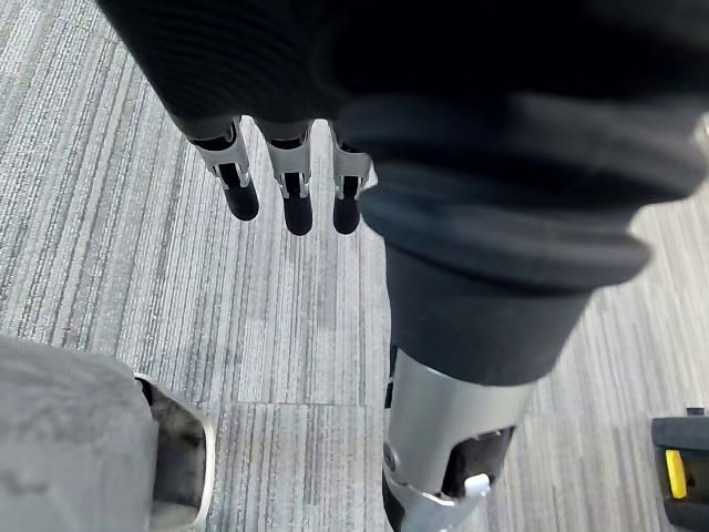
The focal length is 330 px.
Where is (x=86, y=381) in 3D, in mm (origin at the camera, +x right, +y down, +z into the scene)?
(-122, 46, 149)

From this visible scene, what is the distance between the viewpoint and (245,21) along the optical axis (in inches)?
2.17

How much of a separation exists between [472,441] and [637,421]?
1008mm

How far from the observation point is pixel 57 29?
37.6 centimetres

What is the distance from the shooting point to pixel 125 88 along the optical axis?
0.398 m

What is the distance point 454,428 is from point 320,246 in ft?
1.400

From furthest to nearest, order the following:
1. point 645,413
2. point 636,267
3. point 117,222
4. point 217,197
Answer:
point 645,413 > point 217,197 > point 117,222 > point 636,267

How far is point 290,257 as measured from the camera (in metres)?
0.446

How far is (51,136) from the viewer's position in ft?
1.139

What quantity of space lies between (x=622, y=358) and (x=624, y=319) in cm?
11.2

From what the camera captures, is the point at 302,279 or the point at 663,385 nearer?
the point at 302,279

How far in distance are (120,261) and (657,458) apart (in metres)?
1.149

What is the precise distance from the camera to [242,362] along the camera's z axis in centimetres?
38.2

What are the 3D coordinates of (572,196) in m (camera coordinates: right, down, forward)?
(0.032, -0.012, 0.051)

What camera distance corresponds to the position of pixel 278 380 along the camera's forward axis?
397 mm

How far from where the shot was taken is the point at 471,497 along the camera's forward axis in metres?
0.073

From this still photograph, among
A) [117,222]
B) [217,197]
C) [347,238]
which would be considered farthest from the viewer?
[347,238]

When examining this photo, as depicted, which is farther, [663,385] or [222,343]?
[663,385]

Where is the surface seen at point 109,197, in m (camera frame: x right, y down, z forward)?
(-0.270, -0.085, 0.359)

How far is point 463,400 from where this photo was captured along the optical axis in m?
0.057

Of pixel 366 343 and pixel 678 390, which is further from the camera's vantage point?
pixel 678 390

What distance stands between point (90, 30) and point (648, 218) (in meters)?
1.499

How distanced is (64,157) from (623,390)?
43.21 inches
